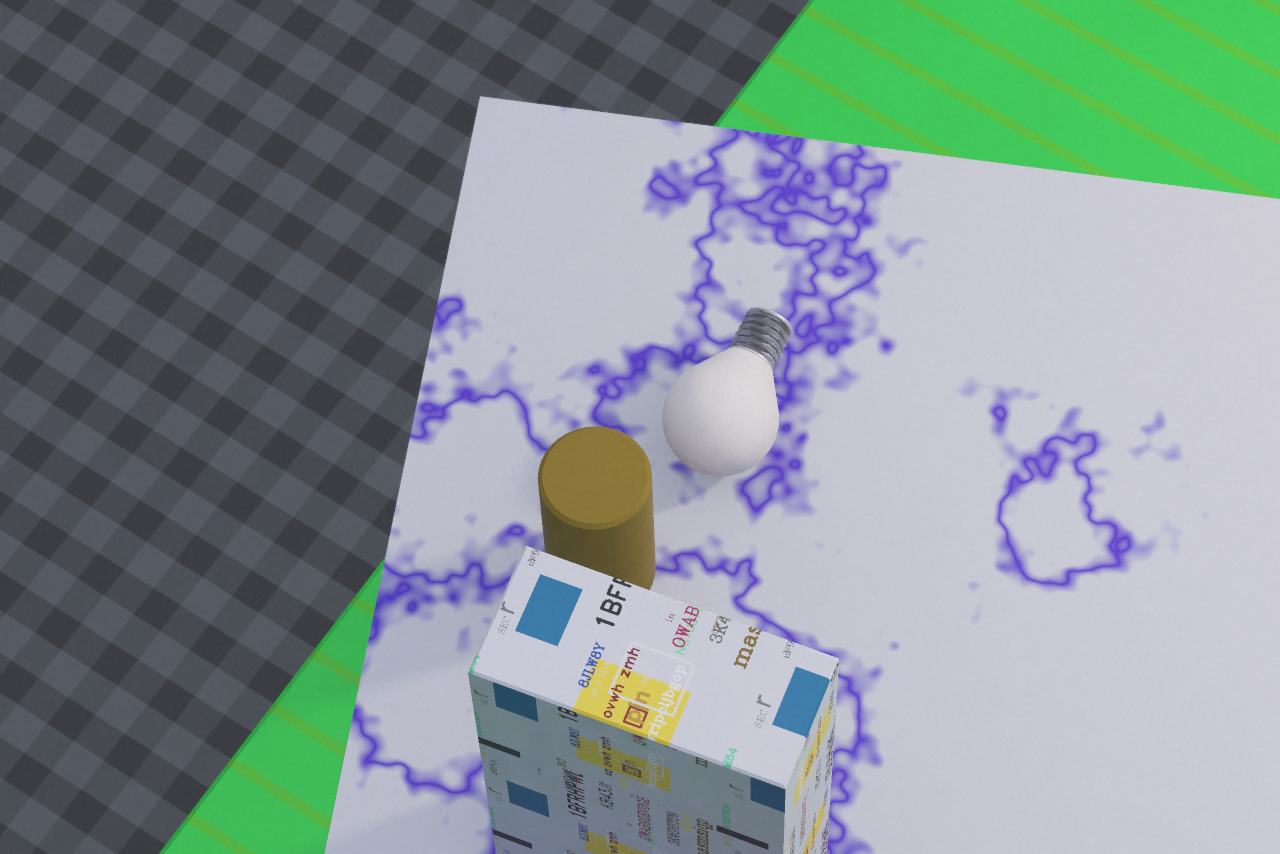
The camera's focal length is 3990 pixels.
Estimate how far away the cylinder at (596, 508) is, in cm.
122.2
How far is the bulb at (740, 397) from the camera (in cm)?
129.1
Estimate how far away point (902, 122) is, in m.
1.360
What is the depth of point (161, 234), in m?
2.321
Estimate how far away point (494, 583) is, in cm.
128.8
